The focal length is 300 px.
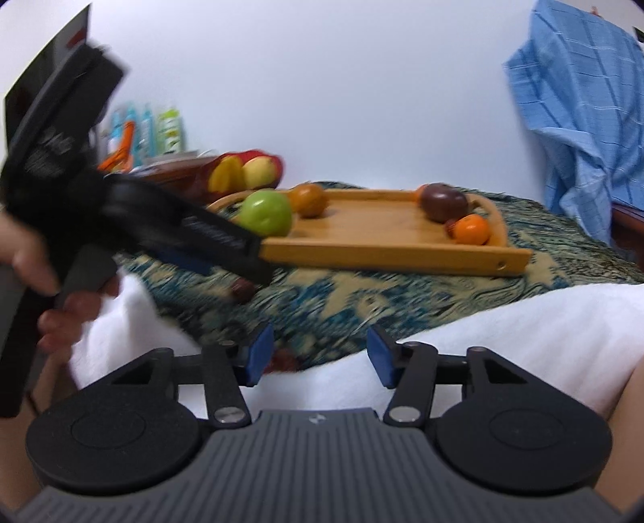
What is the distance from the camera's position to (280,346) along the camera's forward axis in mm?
195

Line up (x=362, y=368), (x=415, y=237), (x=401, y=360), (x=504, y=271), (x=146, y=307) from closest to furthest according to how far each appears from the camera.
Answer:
1. (x=401, y=360)
2. (x=362, y=368)
3. (x=146, y=307)
4. (x=504, y=271)
5. (x=415, y=237)

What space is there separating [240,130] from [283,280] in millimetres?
765

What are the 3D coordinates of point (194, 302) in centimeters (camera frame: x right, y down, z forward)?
(-10.8, 4.0, 24.1)

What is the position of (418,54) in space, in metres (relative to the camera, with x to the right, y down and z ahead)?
(0.275, -0.560, 0.659)

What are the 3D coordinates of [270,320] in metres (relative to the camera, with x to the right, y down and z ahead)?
(-0.036, 0.047, 0.219)

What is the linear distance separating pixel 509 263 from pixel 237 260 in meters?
0.221

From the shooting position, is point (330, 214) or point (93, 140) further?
point (93, 140)

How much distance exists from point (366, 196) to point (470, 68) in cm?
56.3

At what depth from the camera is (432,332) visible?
165 mm

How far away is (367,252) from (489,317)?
0.396ft

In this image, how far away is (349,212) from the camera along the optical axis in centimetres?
41.6

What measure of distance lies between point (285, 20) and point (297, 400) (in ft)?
3.209

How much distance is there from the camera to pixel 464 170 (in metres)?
0.741

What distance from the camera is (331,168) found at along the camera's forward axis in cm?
84.1

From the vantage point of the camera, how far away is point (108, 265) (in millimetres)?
131

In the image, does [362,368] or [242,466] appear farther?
[362,368]

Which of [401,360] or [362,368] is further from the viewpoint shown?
[362,368]

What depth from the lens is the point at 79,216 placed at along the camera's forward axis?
10.2cm

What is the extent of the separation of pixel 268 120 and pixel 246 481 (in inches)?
36.48

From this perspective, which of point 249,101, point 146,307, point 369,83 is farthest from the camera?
point 249,101

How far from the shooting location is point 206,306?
0.236 m

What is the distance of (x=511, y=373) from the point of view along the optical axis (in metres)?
0.068
